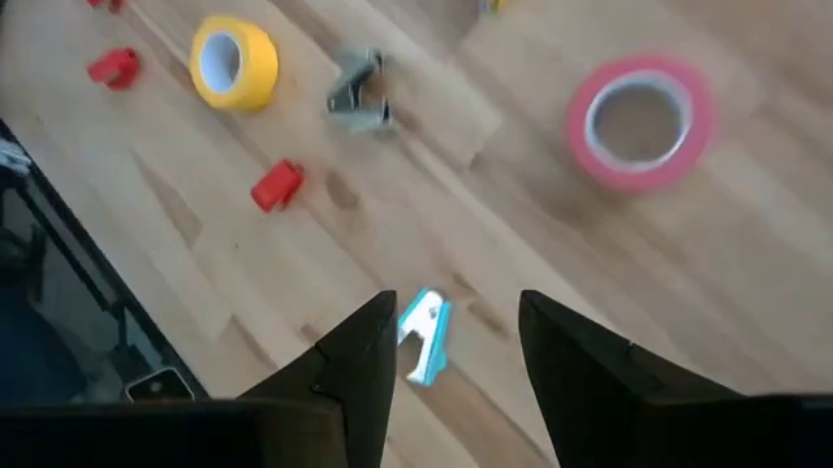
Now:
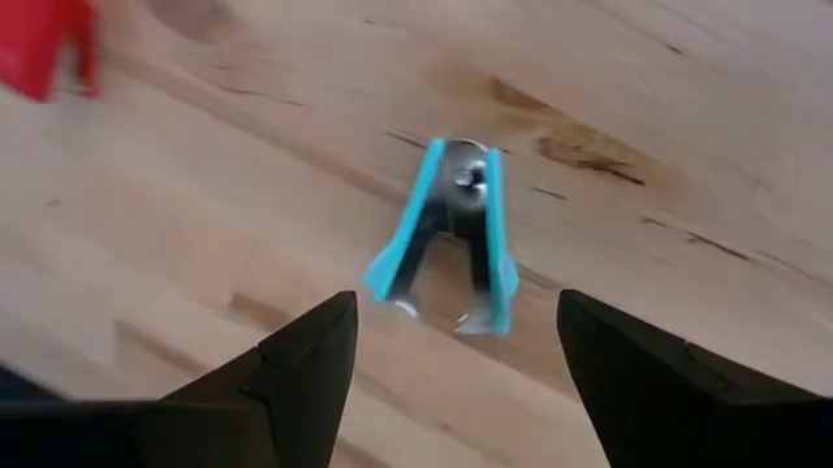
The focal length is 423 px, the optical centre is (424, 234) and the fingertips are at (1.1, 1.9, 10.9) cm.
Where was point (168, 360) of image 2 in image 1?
[251, 350]
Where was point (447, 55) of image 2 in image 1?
[442, 256]
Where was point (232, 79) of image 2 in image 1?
[349, 229]
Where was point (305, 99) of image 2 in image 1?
[378, 249]
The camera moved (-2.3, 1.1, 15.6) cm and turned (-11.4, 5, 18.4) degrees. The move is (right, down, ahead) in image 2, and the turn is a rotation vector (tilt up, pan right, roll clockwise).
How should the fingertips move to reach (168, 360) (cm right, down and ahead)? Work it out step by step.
Same point in image 1: (251, 350)
Lens distortion: small
Corrected for the turn = (251, 350) rotated by (11.4, -5, -18.4) degrees = (249, 320)
Disparity in x = 249 - 168 = 81 px
Pixels from centre = 249 - 424 = -175 px
Depth = (focal length * move right - pixels from centre * move ahead) / disparity = (423 * (-2.3) - (-175) * 15.6) / 81 = (-972.9 - (-2730)) / 81 = 1757.1 / 81 = 21.7 cm
Right of the camera ~ -13.3 cm
Down from the camera ~ 6.6 cm
Offset = (right, down, depth) - fingertips = (-13.3, 6.6, 21.7) - (1.1, 1.9, 10.9) = (-14.4, 4.7, 10.8) cm
Is that point where the fingertips would close? no
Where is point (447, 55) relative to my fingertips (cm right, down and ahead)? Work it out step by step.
Same point in image 1: (442, 256)
Lens distortion: small
Corrected for the turn = (442, 256) rotated by (11.4, -5, -18.4) degrees = (398, 172)
Disparity in y = 172 - 55 = 117 px
Pixels from centre = 172 - 234 = -62 px
Depth = (focal length * move down - pixels from centre * move ahead) / disparity = (423 * 1.1 - (-62) * 15.6) / 117 = (465.3 - (-967.2)) / 117 = 1432.5 / 117 = 12.2 cm
Right of the camera = (x - centre x) * depth / focal length = (447 - 424) * 12.2 / 423 = 0.7 cm
Down from the camera = (y - centre y) * depth / focal length = (55 - 234) * 12.2 / 423 = -5.2 cm
Offset = (right, down, depth) - fingertips = (0.7, -5.2, 12.2) - (1.1, 1.9, 10.9) = (-0.4, -7.1, 1.3) cm
Is that point where the fingertips would close? no
